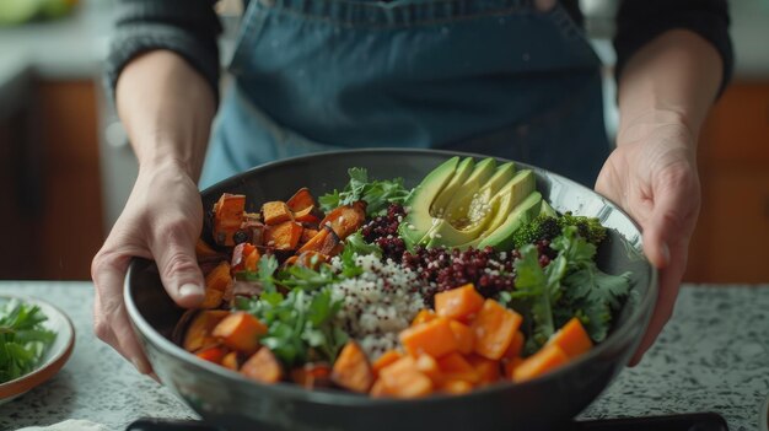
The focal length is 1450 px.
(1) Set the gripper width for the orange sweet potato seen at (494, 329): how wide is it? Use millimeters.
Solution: 30 millimeters
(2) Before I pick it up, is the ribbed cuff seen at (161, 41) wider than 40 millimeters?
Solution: yep
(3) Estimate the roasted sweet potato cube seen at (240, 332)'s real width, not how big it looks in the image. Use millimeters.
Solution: 29 millimeters
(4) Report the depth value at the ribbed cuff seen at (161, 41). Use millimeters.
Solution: 1171 millimeters
